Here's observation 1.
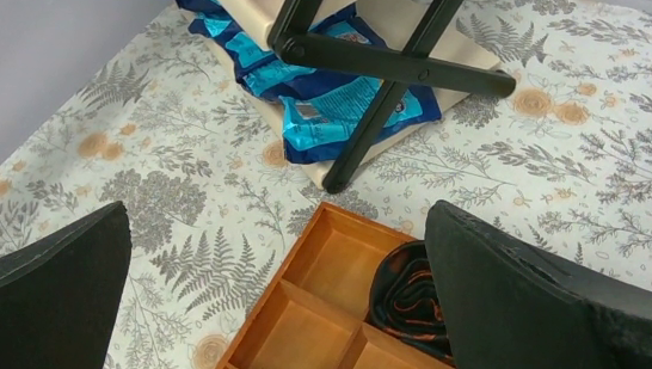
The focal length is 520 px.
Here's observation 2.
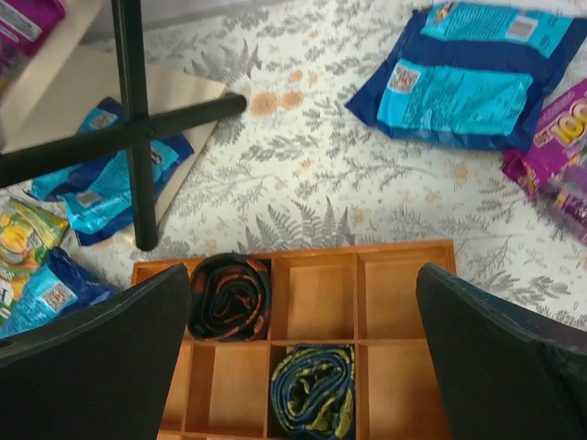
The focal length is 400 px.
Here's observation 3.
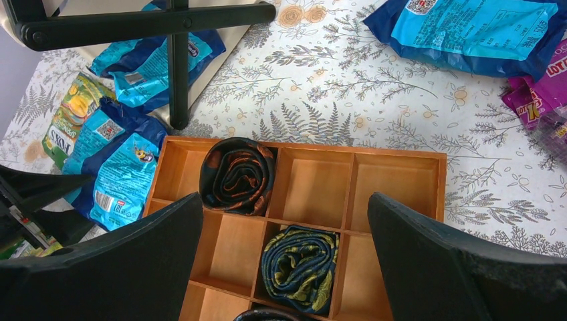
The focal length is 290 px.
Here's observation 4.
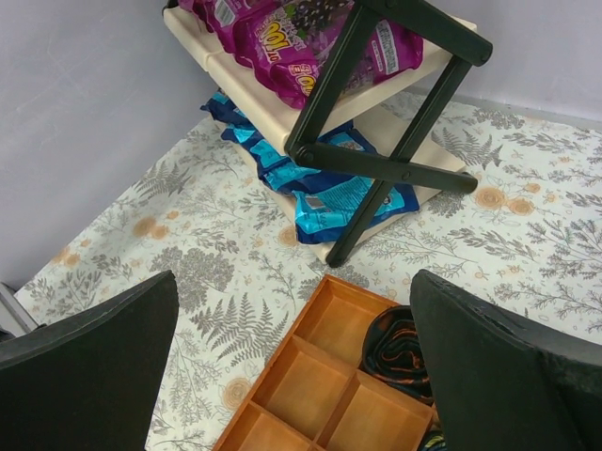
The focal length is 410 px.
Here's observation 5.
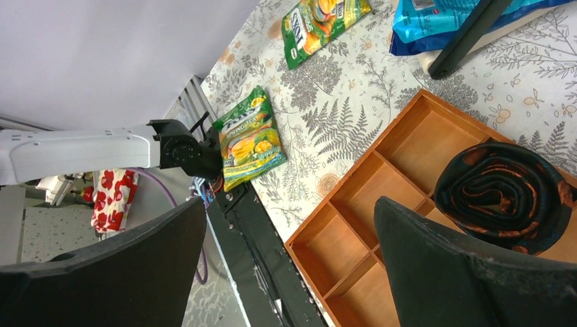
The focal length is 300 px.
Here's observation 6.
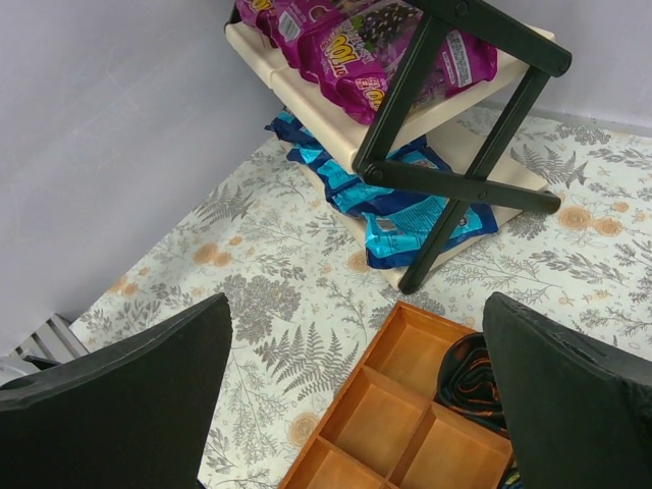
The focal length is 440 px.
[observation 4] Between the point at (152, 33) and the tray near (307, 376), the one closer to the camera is the tray near (307, 376).
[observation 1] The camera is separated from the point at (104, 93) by 75 centimetres.
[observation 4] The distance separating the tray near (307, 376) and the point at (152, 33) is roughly 68 centimetres.
